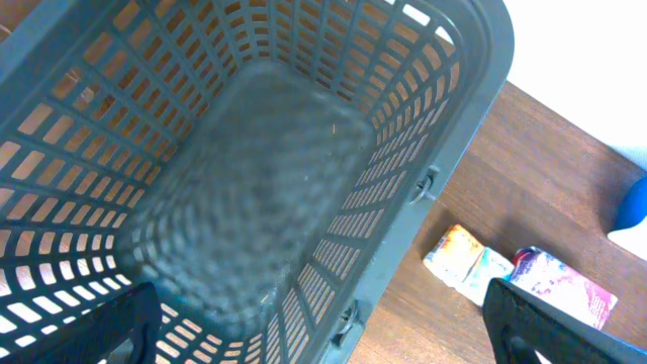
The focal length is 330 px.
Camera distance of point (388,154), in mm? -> 349 mm
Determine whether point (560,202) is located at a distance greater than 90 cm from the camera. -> No
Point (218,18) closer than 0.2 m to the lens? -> No
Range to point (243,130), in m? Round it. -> 0.48 m
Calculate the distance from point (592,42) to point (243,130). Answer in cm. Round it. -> 49 cm
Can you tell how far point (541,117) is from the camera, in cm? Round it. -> 55 cm
